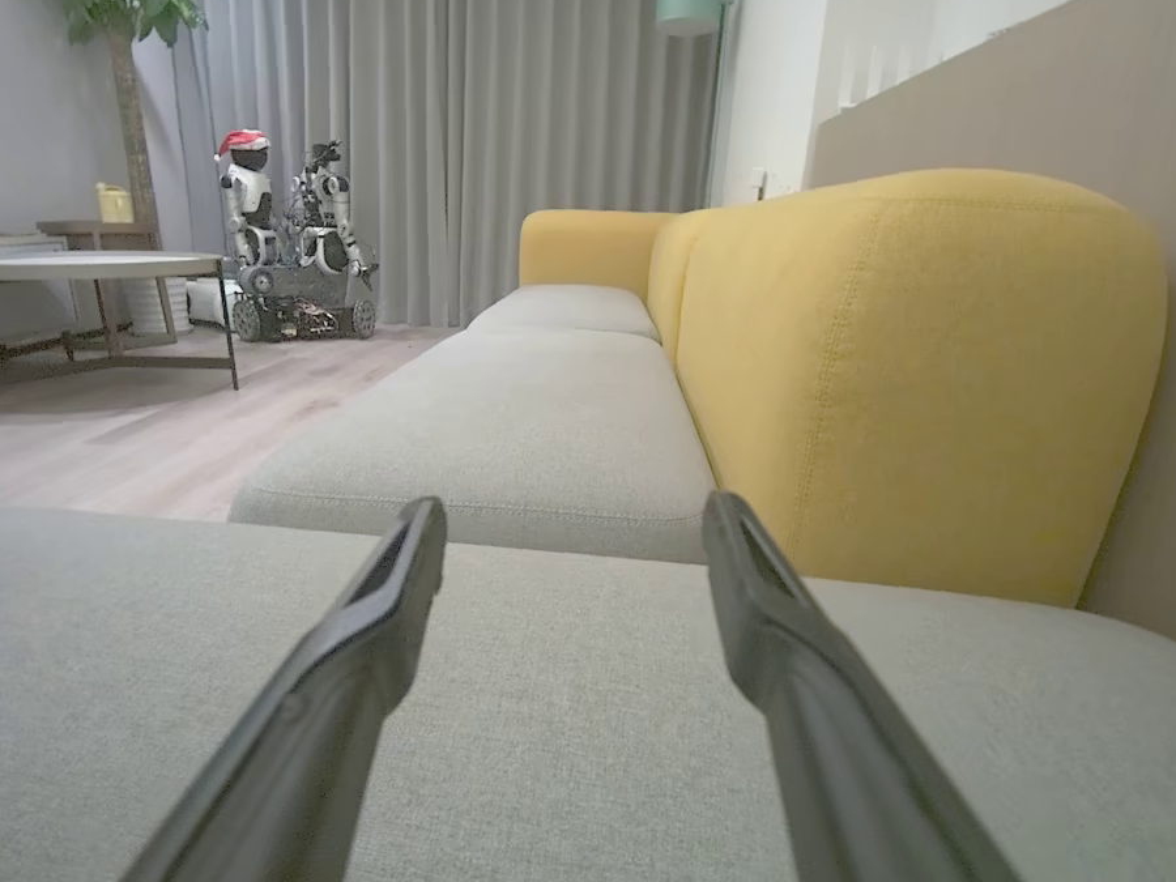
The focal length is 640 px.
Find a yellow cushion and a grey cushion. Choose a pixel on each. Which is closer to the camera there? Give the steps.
Yellow cushion: at (927, 309), depth ~ 52.2 cm
Grey cushion: at (527, 422), depth ~ 84.0 cm
Depths: 52.2 < 84.0
Closer to the camera: yellow cushion
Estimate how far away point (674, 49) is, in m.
3.352
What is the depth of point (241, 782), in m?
0.061
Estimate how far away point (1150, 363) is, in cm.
52.0
